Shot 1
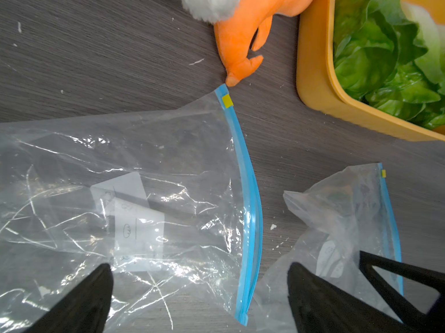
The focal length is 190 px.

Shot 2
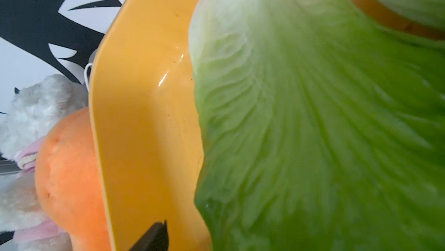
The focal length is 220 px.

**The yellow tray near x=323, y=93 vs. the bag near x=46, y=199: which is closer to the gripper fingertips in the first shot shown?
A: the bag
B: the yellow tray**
A: the bag

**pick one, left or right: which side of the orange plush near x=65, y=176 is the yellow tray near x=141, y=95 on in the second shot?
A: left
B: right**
B: right

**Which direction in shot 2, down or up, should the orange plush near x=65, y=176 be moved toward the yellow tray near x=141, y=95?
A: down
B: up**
B: up

